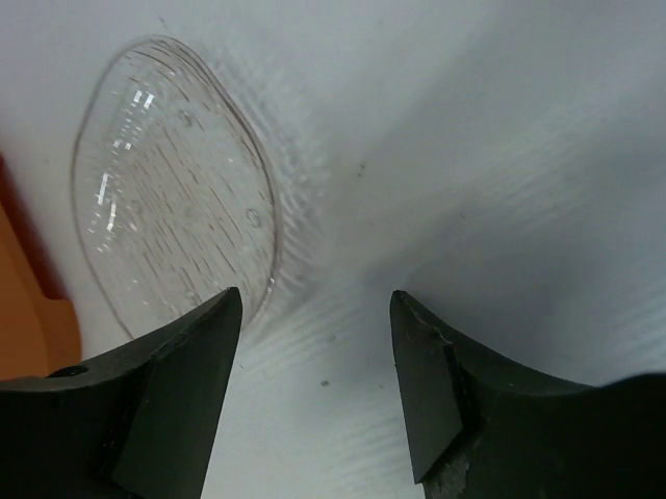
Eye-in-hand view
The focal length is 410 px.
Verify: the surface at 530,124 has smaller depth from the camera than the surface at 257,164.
yes
